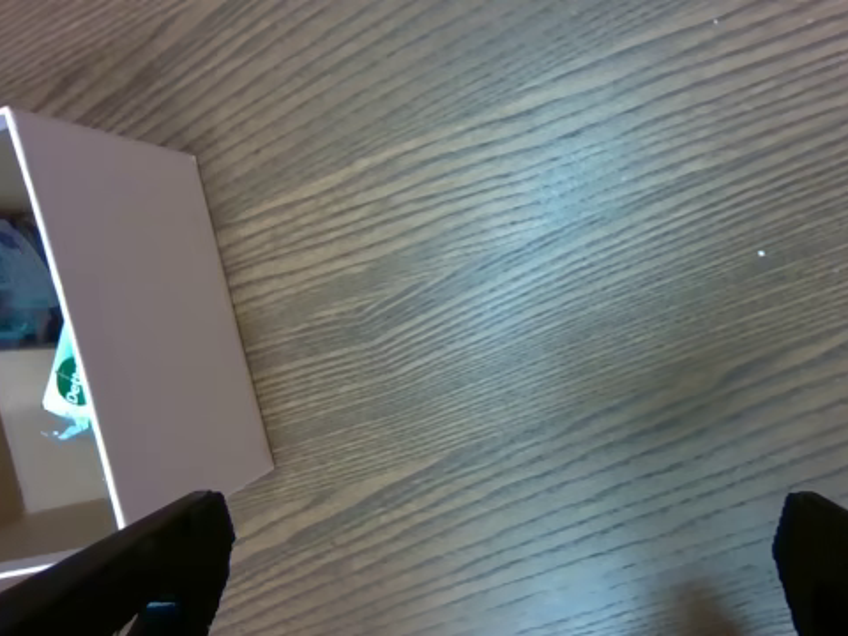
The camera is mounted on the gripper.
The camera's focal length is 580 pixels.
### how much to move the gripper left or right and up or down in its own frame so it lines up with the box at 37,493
0.295 meters left and 0.184 meters down

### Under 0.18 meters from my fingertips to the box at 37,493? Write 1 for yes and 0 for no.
0

